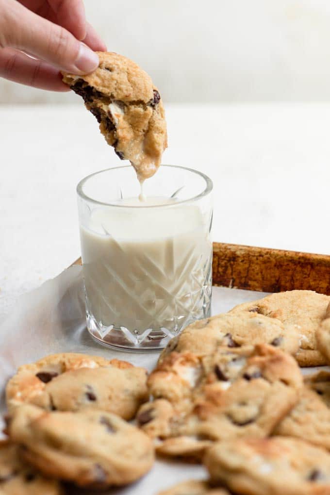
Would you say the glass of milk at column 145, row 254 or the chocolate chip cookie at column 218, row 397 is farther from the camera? the glass of milk
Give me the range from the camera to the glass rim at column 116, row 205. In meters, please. roughly 0.555 meters
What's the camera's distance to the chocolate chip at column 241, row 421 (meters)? roughly 0.466 meters
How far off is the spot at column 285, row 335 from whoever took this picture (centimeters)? roughly 53.6 centimeters
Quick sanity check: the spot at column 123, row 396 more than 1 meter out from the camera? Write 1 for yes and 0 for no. 0
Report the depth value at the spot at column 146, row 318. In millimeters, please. roughly 581 millimeters
